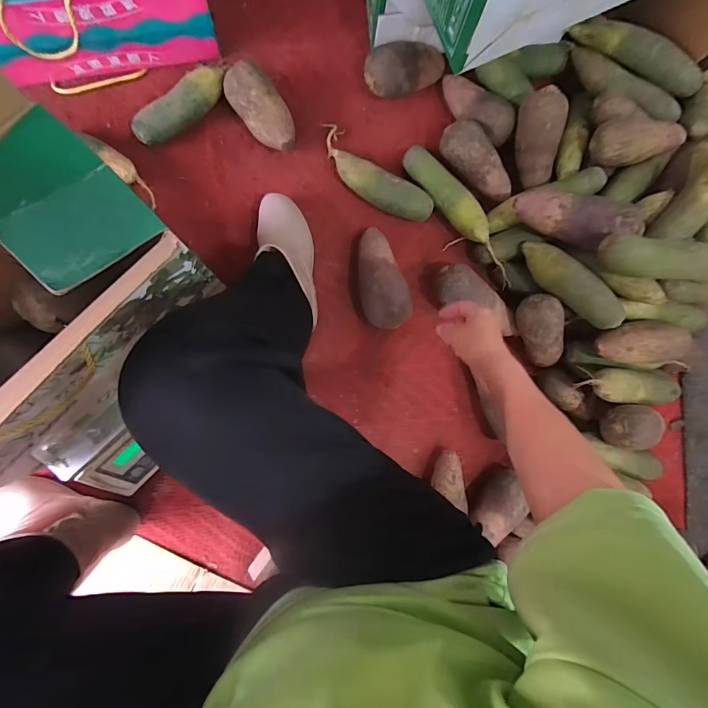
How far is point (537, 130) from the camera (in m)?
0.634
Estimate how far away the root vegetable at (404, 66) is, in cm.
67.8
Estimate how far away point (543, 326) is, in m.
0.643
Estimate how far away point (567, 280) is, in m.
0.600
